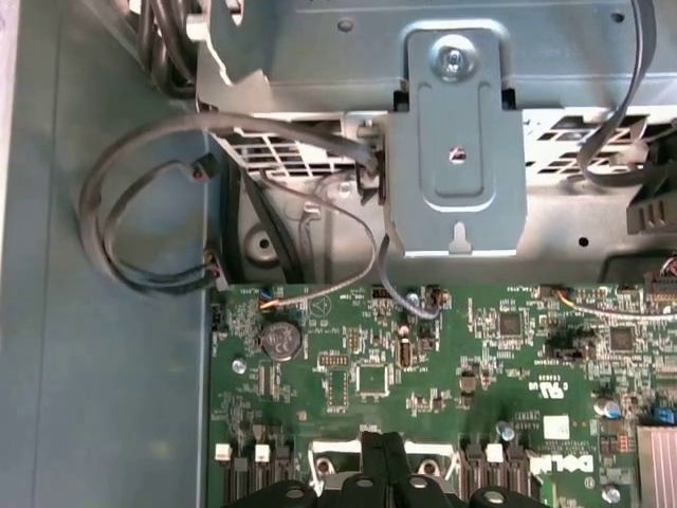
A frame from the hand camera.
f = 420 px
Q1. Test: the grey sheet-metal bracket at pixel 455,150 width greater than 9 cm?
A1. No

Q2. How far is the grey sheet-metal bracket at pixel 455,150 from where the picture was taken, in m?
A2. 0.149

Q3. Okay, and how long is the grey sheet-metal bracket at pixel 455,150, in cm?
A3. 8.3

